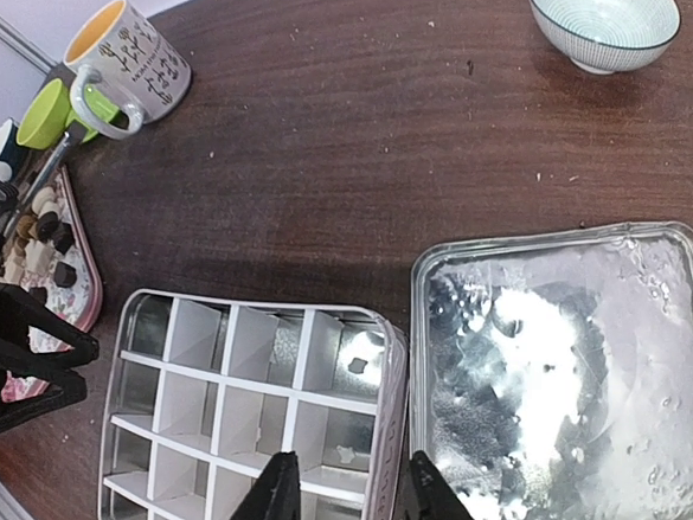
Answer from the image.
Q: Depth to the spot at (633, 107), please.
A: 8.8 inches
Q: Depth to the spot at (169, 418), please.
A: 8.6 inches
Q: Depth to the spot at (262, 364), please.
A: 9.4 inches
